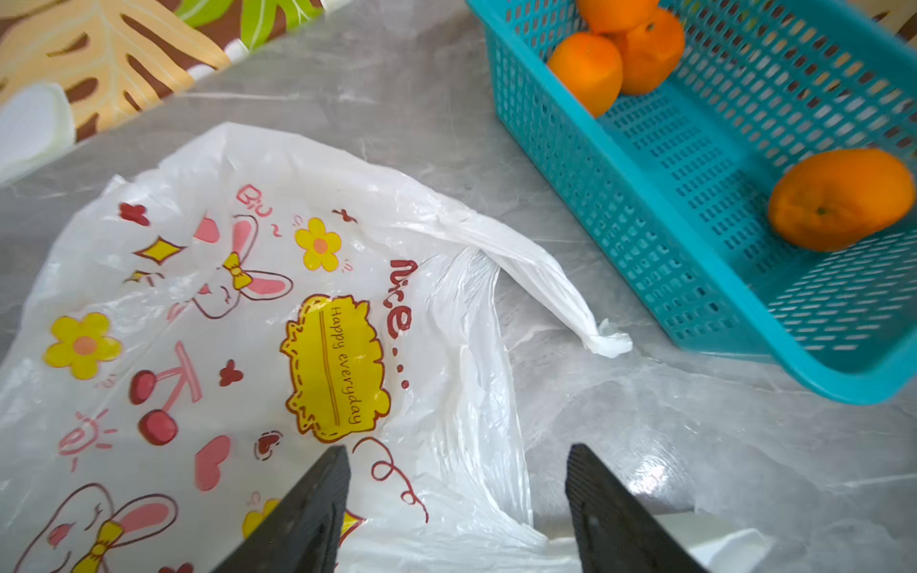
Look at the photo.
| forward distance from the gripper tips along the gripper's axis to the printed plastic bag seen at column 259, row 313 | 5.9 in |
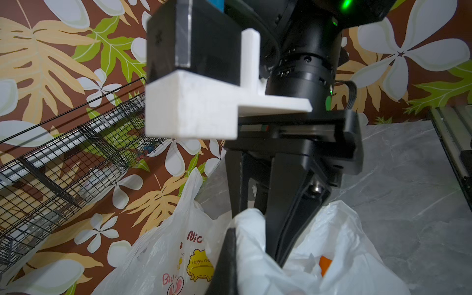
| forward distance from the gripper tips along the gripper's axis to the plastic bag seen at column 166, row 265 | 5.9 in |
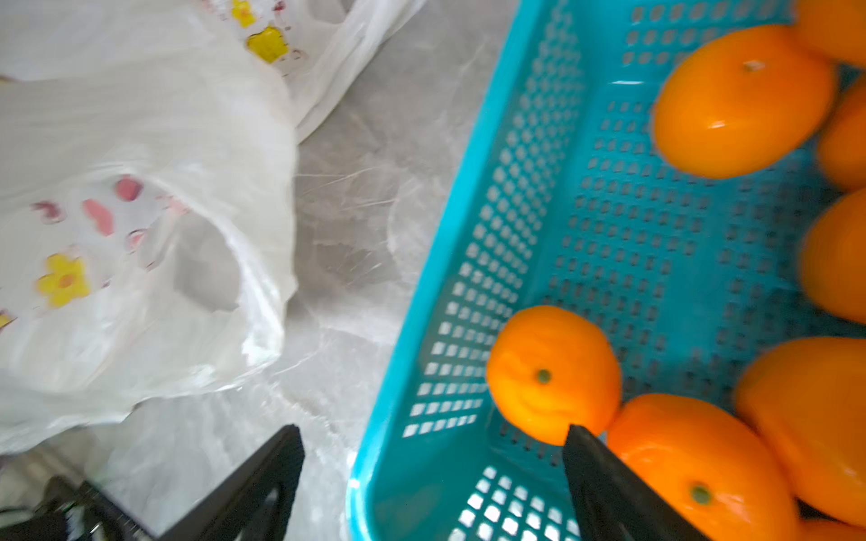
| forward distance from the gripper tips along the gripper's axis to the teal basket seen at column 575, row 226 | 6.1 in |
